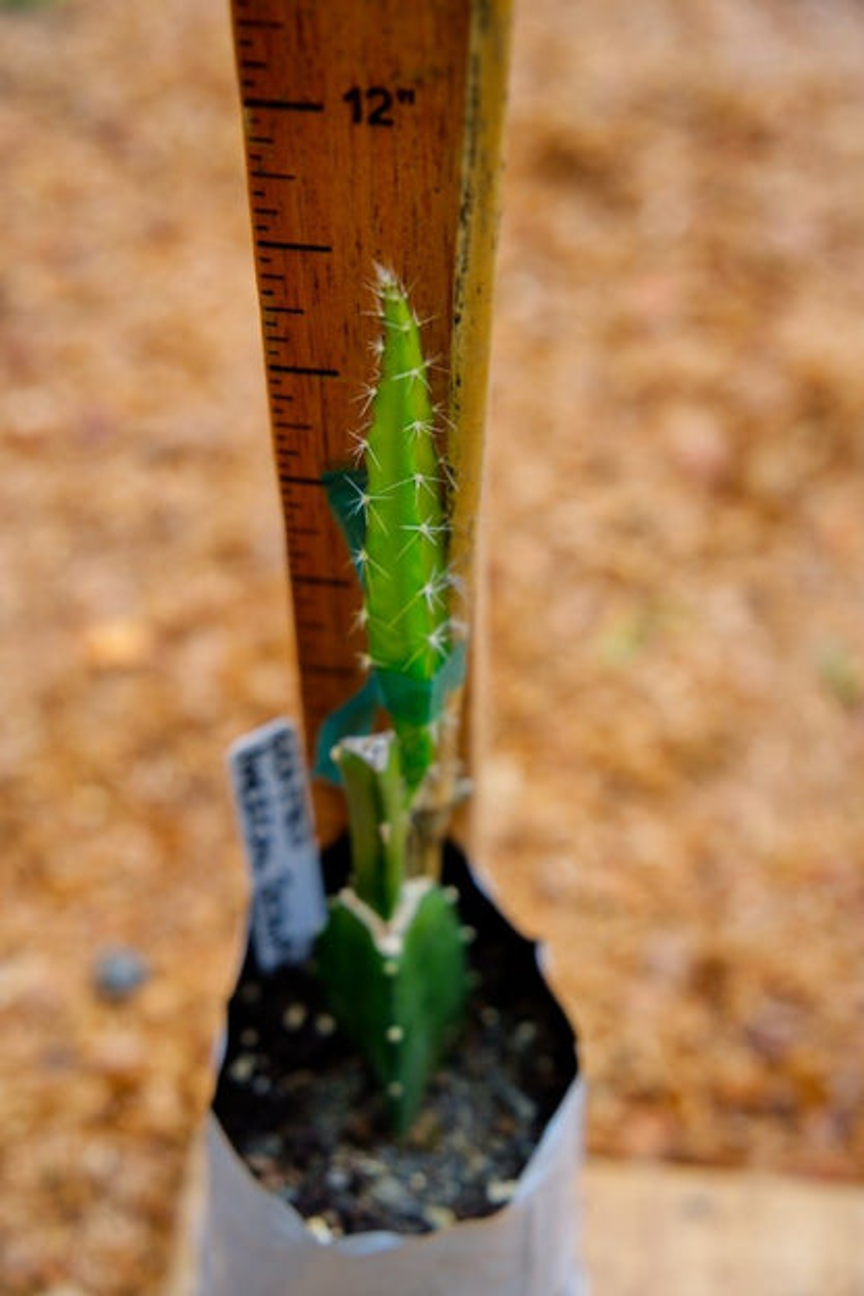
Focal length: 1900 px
the plant label tag width across	1.7 centimeters.
camera range to the plant label tag	46.3 centimeters.
